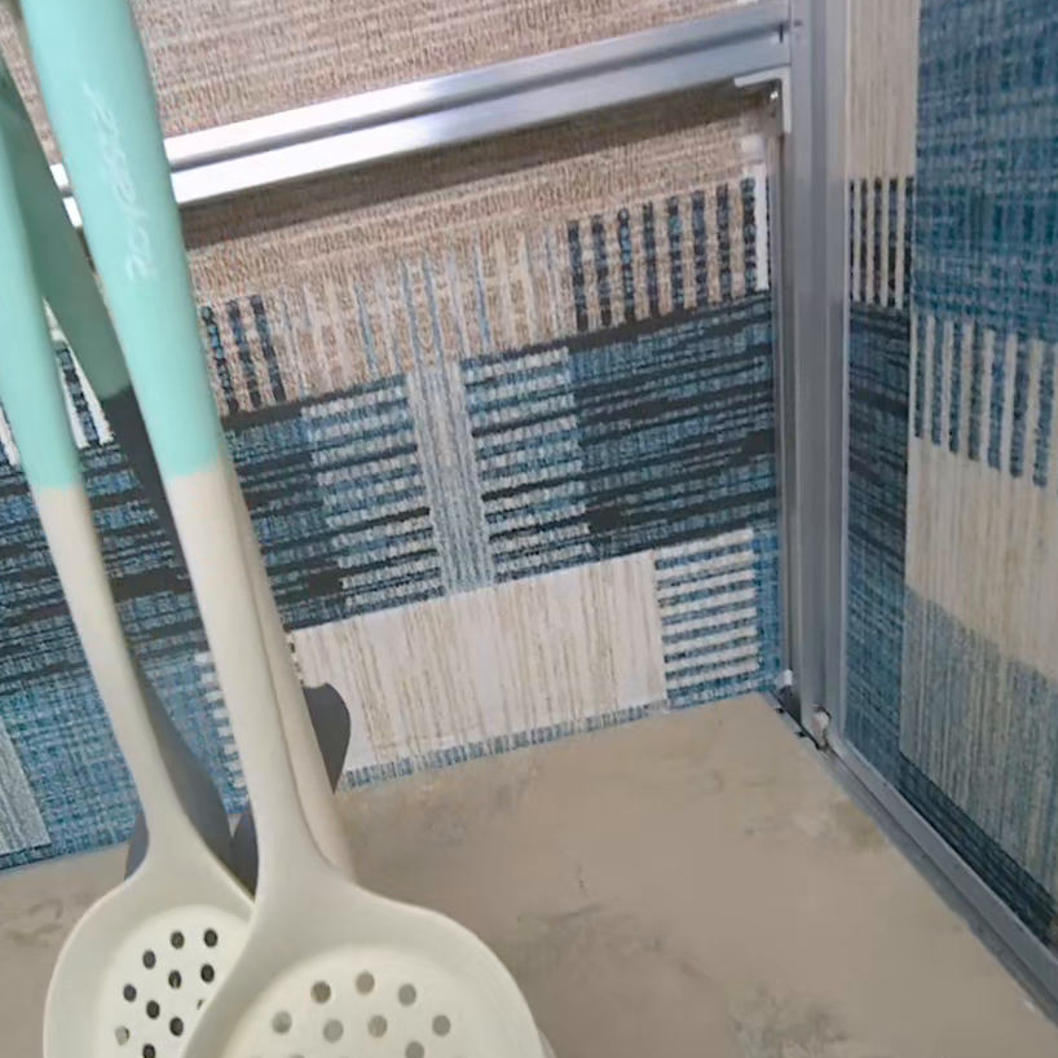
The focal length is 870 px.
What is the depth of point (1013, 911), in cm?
47.8
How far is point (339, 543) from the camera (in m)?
0.589
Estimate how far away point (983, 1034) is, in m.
0.373
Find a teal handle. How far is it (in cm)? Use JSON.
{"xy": [76, 14], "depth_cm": 16.8}
